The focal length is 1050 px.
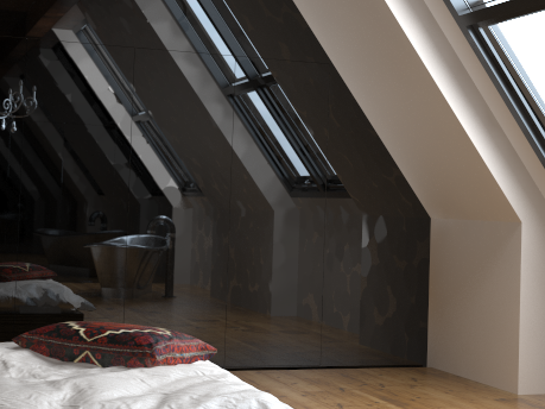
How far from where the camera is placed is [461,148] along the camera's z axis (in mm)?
6247

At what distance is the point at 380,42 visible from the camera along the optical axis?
246 inches

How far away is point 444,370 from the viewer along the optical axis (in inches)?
276

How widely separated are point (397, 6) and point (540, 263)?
1.74 metres

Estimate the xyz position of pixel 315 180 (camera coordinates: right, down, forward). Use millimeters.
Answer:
(281, -162, 6937)

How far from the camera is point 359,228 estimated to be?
7.05m

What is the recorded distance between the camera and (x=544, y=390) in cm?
627

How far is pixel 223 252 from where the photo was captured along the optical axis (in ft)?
22.1

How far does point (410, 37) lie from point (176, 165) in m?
1.69

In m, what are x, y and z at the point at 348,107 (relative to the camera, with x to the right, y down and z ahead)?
(0.51, -0.65, 7.02)

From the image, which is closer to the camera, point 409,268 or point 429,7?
point 429,7

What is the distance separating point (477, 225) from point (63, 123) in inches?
105

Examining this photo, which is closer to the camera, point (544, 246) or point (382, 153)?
point (544, 246)

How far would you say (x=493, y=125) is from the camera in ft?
20.1

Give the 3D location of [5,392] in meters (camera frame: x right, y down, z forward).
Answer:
(-0.87, 0.61, 3.43)

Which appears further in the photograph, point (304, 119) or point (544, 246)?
point (304, 119)

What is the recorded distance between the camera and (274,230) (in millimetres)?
6842

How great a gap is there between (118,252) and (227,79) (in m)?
1.30

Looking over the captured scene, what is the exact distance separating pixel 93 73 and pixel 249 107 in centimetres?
103

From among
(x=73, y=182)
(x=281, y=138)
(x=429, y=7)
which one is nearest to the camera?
(x=429, y=7)

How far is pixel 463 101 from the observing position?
607 centimetres

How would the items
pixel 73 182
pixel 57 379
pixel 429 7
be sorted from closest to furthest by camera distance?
1. pixel 57 379
2. pixel 429 7
3. pixel 73 182

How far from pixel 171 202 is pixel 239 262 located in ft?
1.93
